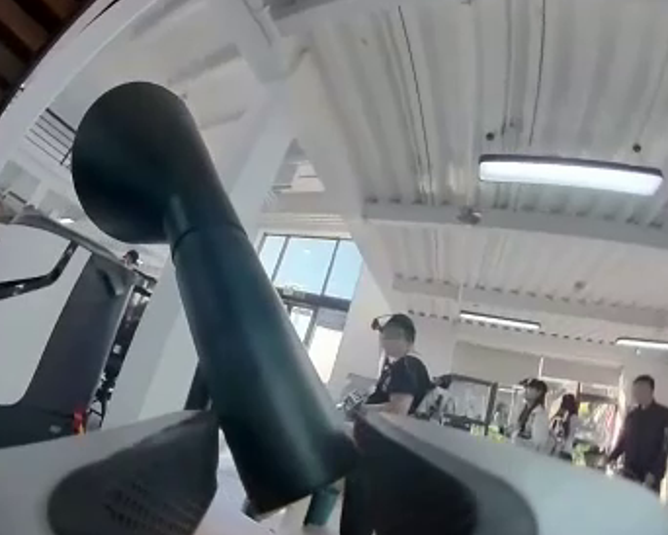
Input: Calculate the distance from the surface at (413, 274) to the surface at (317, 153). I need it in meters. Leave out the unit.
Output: 2.792
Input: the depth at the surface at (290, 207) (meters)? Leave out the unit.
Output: 6.865
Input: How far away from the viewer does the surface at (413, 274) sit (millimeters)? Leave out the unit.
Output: 4459
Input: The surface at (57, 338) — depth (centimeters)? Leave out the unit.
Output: 92.2
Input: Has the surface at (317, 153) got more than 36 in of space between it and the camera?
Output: Yes
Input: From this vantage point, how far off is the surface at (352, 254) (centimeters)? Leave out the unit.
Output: 781.0
